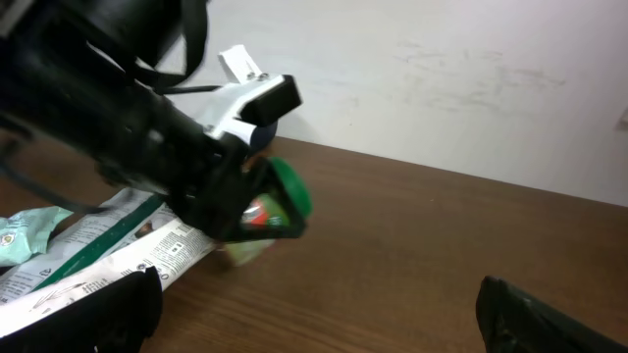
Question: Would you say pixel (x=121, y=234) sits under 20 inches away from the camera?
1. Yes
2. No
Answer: 1

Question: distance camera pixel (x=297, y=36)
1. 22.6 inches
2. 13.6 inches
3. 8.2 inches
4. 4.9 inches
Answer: 1

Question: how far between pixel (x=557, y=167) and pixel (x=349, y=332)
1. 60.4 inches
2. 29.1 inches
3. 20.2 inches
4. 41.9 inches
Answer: 3

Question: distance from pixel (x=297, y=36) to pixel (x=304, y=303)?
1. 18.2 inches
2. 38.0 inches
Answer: 1

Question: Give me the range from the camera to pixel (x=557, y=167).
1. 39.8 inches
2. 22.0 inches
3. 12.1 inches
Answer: 2

